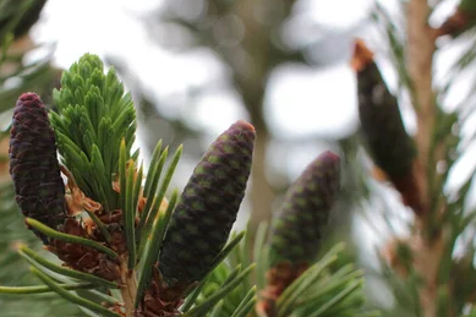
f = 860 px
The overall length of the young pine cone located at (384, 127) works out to 41 mm.
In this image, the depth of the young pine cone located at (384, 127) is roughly 193 mm.
